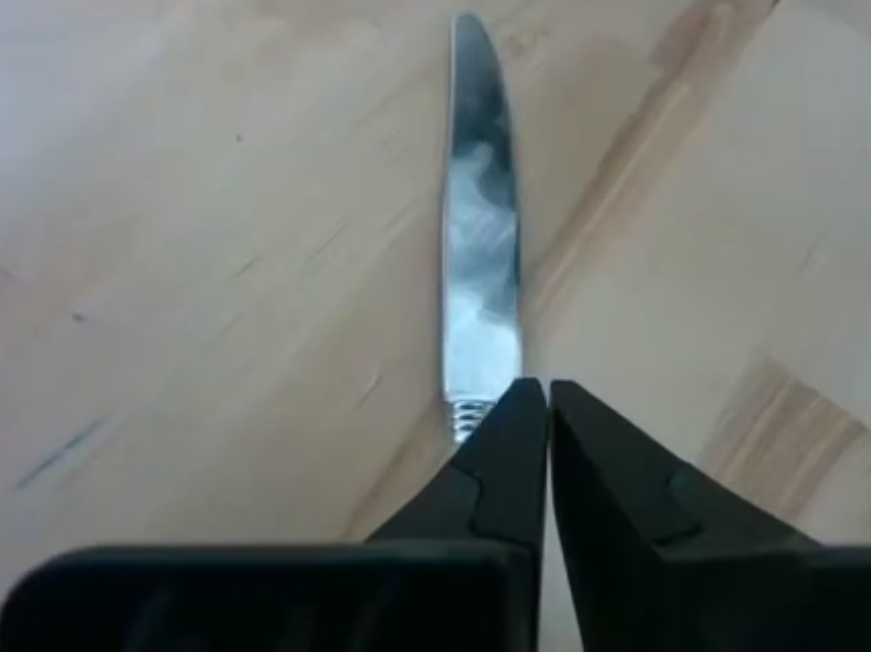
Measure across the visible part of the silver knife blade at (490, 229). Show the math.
Actual size ≈ 1.9 cm
Opposite edges: (443, 229), (519, 229)
Size in the image = 519 - 443 = 76 px
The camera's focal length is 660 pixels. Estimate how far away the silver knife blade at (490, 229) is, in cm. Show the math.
Depth = focal length * actual size / size in the image = 660 * 1.9 / 76 = 16.5 cm
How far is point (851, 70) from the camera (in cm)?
21.4
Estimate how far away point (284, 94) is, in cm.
17.2
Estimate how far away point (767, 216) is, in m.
0.183
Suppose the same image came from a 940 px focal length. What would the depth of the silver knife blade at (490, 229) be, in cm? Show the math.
Depth = focal length * actual size / size in the image = 940 * 1.9 / 76 = 23.5 cm
